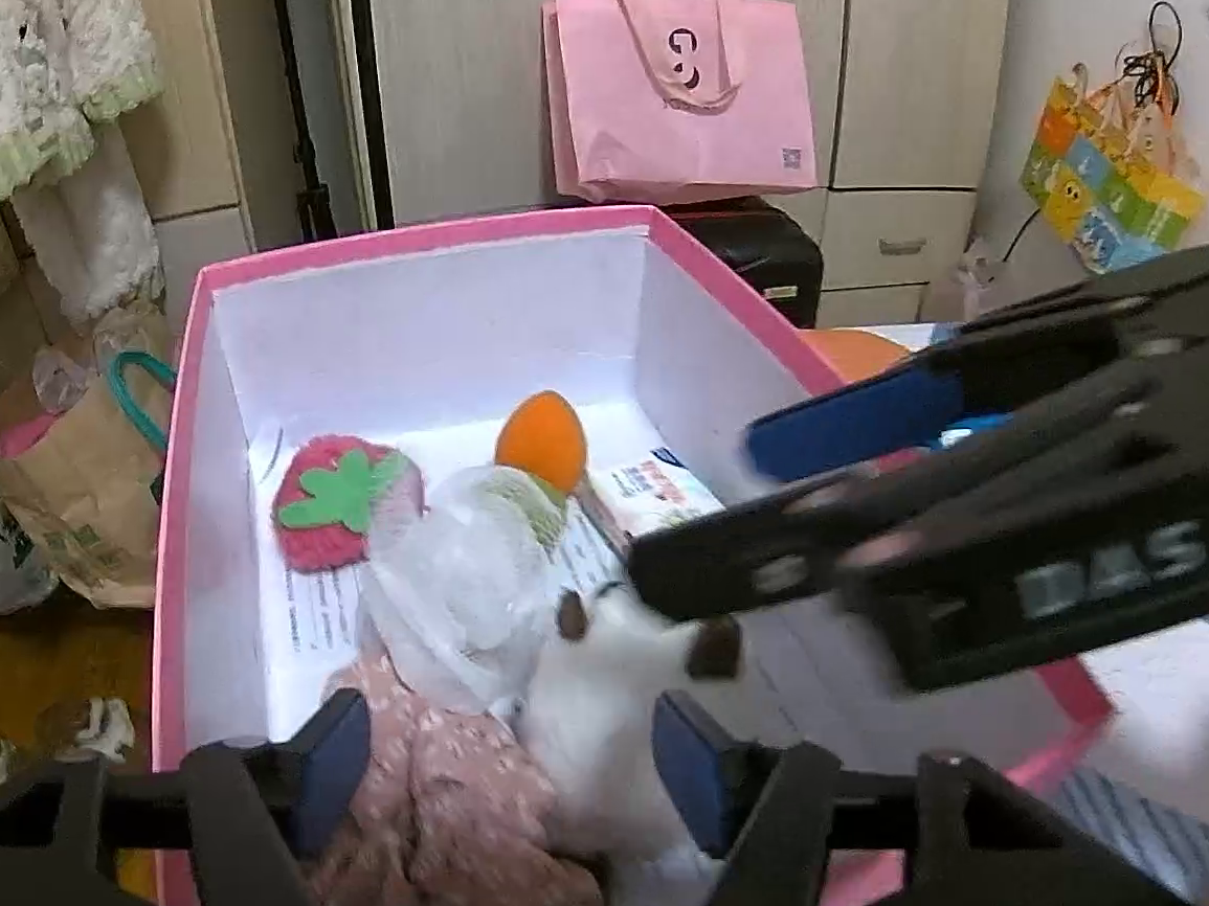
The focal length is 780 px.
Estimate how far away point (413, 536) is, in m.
0.23
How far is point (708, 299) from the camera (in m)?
0.30
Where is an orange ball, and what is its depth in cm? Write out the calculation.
Pixel: (540, 444)
Opposite edges: (508, 419), (587, 458)
Size in pixels = √((587 - 508)² + (458 - 419)²) = 88 px
Real size ≈ 3.8 cm
Distance from the camera = focal length · real size / size in pixels = 780 · 3.8 / 88 = 33.7 cm
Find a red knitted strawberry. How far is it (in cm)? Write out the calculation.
Pixel: (342, 515)
Opposite edges: (347, 436), (347, 563)
Size in pixels = 563 - 436 = 127 px
Real size ≈ 5.4 cm
Distance from the camera = focal length · real size / size in pixels = 780 · 5.4 / 127 = 33.2 cm
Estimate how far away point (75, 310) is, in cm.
93.5
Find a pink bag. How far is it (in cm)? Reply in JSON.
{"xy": [683, 107], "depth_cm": 82.0}
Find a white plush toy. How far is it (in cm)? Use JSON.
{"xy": [599, 704], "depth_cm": 20.5}
